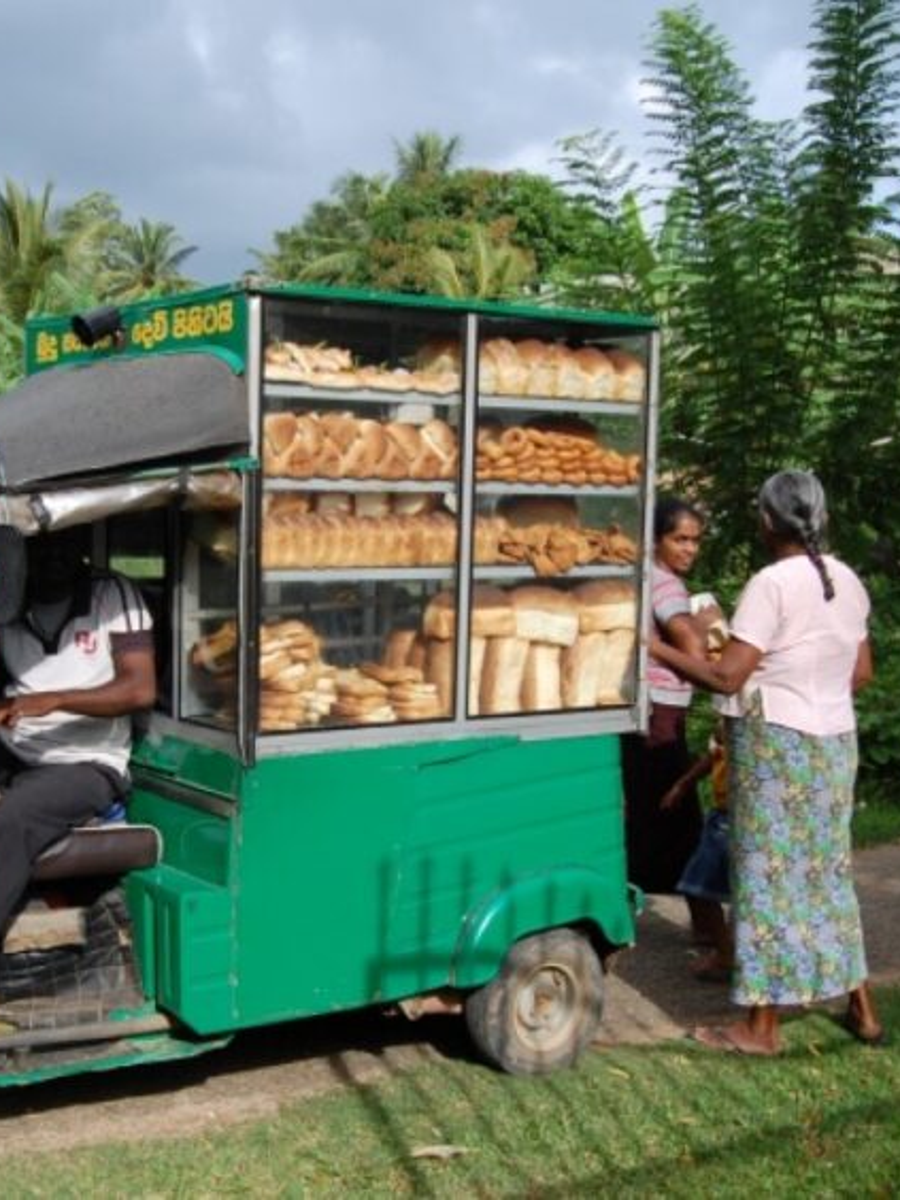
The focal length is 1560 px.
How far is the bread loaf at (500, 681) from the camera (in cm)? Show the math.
Endpoints: (508, 637), (496, 715)
Real size ≈ 24.3 cm
Size in the image = √((508 − 496)² + (715 − 637)²) = 79 px
Distance from the camera = focal length × real size ÷ size in the image = 1560 × 24.3 ÷ 79 = 479.8 cm
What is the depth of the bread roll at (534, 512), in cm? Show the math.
Endpoints: (497, 510), (579, 510)
Real size ≈ 25.7 cm
Size in the image = 579 − 497 = 82 px
Distance from the camera = focal length × real size ÷ size in the image = 1560 × 25.7 ÷ 82 = 488.9 cm
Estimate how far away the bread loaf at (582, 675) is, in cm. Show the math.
Endpoints: (589, 634), (575, 708)
Real size ≈ 24.1 cm
Size in the image = √((589 − 575)² + (708 − 634)²) = 75 px
Distance from the camera = focal length × real size ÷ size in the image = 1560 × 24.1 ÷ 75 = 501.3 cm
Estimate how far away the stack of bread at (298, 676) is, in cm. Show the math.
Endpoints: (296, 619), (296, 730)
Real size ≈ 31.7 cm
Size in the image = 730 − 619 = 111 px
Distance from the camera = focal length × real size ÷ size in the image = 1560 × 31.7 ÷ 111 = 445.5 cm
